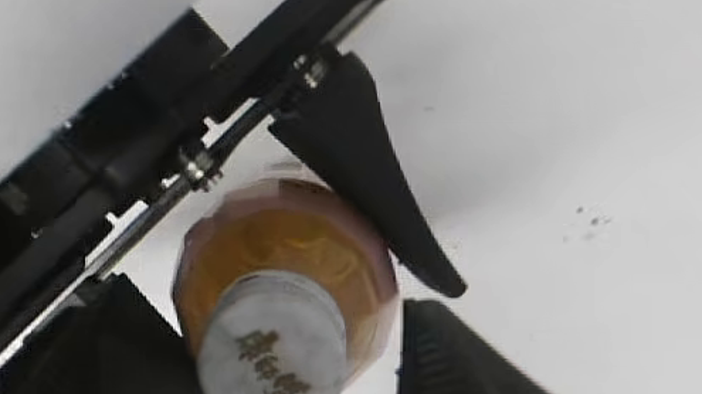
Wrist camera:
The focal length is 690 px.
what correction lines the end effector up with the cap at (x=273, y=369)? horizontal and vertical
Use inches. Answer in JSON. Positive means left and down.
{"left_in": -0.2, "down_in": 0.5}
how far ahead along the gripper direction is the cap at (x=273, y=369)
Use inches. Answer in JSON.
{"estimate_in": 0.5}
